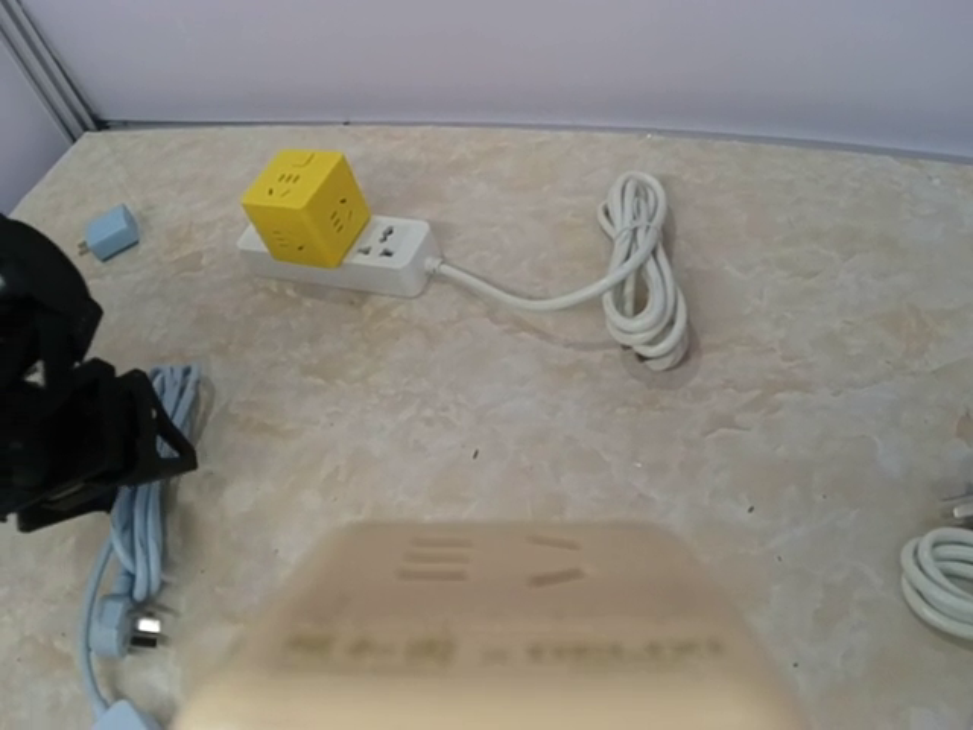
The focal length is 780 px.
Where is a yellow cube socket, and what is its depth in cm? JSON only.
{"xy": [306, 206], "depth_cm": 49.7}
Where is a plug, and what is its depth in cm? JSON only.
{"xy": [113, 231], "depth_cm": 66.3}
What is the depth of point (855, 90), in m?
0.533
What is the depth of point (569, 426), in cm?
45.3
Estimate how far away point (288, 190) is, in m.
0.510
